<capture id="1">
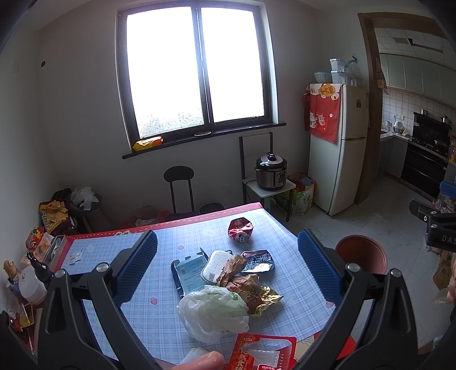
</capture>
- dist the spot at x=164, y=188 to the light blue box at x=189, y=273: 3.6 ft.
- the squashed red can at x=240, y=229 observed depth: 2.1 ft.
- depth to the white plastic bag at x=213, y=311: 1.0 ft.
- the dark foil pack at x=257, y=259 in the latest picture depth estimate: 1.7 ft.
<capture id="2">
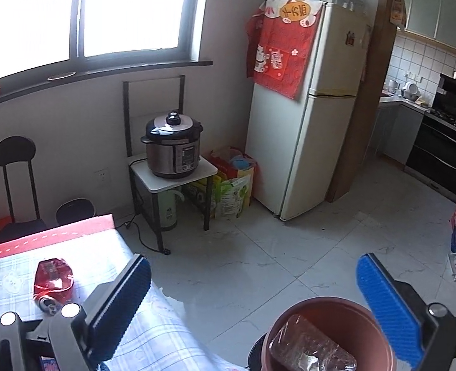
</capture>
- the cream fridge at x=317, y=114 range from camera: 4.2 ft.
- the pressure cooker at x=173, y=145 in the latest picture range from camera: 3.6 ft.
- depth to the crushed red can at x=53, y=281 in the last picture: 1.1 ft.
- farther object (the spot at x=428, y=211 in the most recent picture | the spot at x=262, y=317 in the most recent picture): The spot at x=428, y=211 in the most recent picture.
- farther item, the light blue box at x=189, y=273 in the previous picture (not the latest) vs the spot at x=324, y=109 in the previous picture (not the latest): The spot at x=324, y=109 in the previous picture (not the latest).
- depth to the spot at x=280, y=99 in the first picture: 5.2 ft.
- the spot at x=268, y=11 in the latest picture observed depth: 4.0 ft.
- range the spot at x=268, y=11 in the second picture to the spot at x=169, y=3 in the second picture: 1.9 ft.
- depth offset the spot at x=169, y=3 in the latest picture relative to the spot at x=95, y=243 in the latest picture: 2.4 ft.
